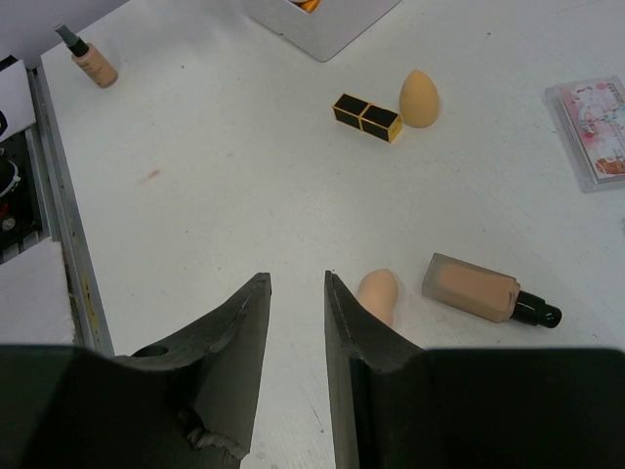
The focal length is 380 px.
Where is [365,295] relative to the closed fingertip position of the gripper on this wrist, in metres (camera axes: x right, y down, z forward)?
(0.050, 0.029, 0.164)

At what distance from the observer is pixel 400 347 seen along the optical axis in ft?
0.263

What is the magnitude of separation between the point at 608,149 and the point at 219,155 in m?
0.395

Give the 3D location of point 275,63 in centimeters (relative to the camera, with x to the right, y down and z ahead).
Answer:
(-4.9, -23.4, 50.5)

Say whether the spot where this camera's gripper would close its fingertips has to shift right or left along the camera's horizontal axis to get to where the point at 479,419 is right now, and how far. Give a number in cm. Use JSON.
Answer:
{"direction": "right", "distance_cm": 2.0}

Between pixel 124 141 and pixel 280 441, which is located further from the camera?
pixel 124 141

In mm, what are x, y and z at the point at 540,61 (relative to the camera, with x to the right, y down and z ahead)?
(243, -191, 403)

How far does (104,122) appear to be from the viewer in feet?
1.791

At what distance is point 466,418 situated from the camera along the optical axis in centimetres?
3.1

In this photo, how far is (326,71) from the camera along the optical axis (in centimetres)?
47.6

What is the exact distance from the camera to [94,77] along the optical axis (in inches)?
22.13

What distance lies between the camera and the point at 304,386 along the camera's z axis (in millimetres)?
326

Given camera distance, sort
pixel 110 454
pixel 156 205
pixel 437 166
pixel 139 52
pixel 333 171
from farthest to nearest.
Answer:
pixel 139 52 → pixel 156 205 → pixel 333 171 → pixel 437 166 → pixel 110 454

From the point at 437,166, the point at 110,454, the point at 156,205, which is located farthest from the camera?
the point at 156,205

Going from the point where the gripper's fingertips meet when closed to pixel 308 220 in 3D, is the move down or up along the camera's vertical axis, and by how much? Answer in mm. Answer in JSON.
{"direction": "up", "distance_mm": 37}

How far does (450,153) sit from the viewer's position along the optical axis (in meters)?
0.384

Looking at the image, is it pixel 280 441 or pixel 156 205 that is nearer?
pixel 280 441

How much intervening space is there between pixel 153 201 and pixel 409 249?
304 mm

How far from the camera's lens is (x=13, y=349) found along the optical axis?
3.4 centimetres

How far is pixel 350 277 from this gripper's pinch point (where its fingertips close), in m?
0.212

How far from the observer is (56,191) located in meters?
0.523

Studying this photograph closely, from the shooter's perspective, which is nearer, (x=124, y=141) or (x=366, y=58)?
(x=366, y=58)

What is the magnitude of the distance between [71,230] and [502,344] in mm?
502

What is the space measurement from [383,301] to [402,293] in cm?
3.7

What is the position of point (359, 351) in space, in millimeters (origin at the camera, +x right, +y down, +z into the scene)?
(9, 22, 76)

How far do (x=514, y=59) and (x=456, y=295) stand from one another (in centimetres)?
28.7

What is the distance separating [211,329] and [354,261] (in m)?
0.280
